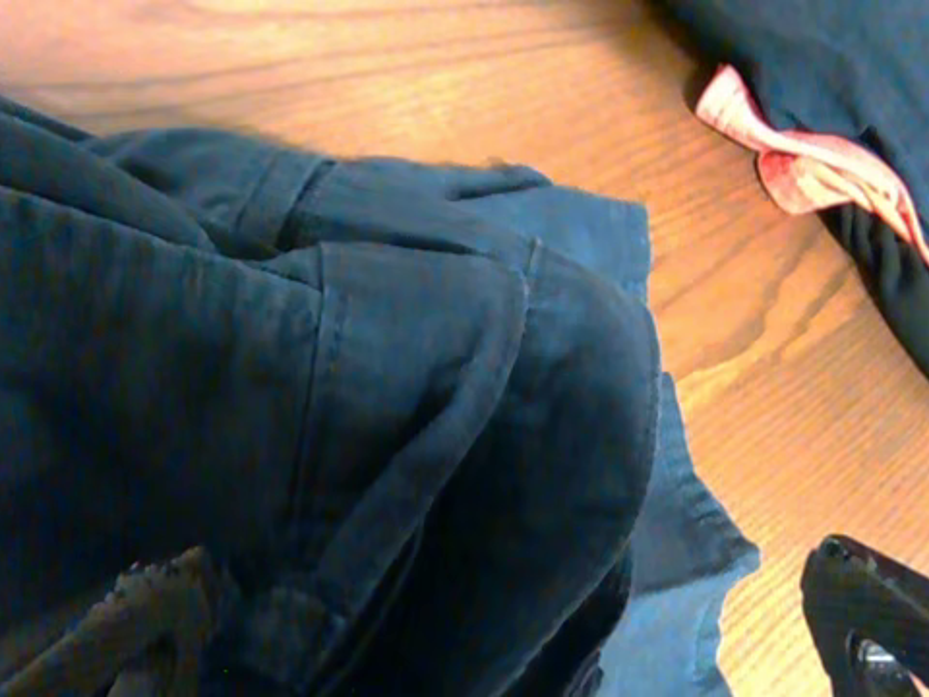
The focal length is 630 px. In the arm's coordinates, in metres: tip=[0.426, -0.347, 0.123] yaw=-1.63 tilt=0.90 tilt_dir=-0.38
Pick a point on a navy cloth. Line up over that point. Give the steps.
Navy cloth: pixel (285, 357)
Spot straight below the gripper: (403, 583)
Offset right in the image ≈ -0.036 m
Offset up in the image ≈ 0.050 m
Image right, in the arm's axes = (cos(yaw), sin(yaw)) = (cos(-1.63), sin(-1.63)) = (-0.059, -0.998)
Image up, in the arm's axes = (-sin(yaw), cos(yaw)) = (0.998, -0.059)
Move = offset right * image right + offset up * image up = -0.036 * (-0.059, -0.998) + 0.050 * (0.998, -0.059) = (0.052, 0.033) m
Goal = tip + move = (0.426, -0.347) + (0.052, 0.033) = (0.478, -0.314) m
Distance to move = sqrt(0.052^2 + 0.033^2) = 0.062 m
Lined up before moving (within 0.02 m)? 0.062 >= 0.02, so no
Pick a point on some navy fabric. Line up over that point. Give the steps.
Navy fabric: pixel (922, 78)
Spot straight below the gripper: (403, 583)
Offset right in the image ≈ 0.252 m
Offset up in the image ≈ 0.250 m
Image right, in the arm's axes = (cos(yaw), sin(yaw)) = (cos(-1.63), sin(-1.63)) = (-0.059, -0.998)
Image up, in the arm's axes = (-sin(yaw), cos(yaw)) = (0.998, -0.059)
Move = offset right * image right + offset up * image up = 0.252 * (-0.059, -0.998) + 0.250 * (0.998, -0.059) = (0.235, -0.266) m
Goal = tip + move = (0.426, -0.347) + (0.235, -0.266) = (0.661, -0.613) m
Distance to move = sqrt(0.235^2 + (-0.266)^2) = 0.355 m
Lined up before moving (within 0.02 m)? 0.355 >= 0.02, so no
